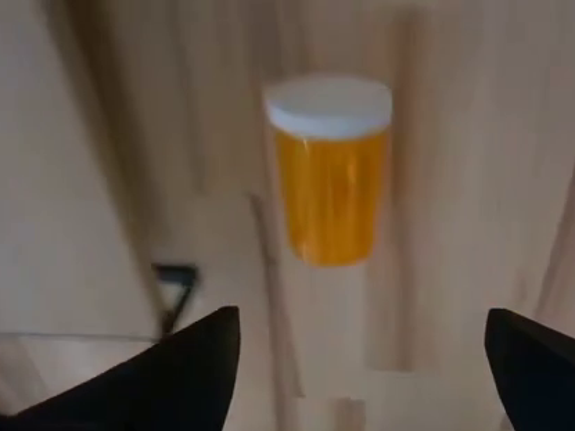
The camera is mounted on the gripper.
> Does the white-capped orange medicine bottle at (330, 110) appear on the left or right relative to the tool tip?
Left.
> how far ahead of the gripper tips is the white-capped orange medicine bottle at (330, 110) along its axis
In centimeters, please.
Approximately 7 centimeters.
